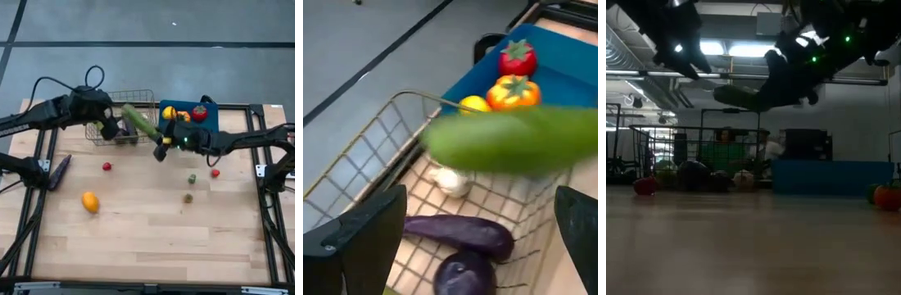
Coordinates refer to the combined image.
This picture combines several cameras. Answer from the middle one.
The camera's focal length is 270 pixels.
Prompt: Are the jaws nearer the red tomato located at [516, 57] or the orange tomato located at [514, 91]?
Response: The orange tomato.

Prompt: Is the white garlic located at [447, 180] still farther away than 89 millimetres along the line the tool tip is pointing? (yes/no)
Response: Yes.

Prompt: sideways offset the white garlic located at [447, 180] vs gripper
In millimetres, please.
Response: Left by 26 millimetres.

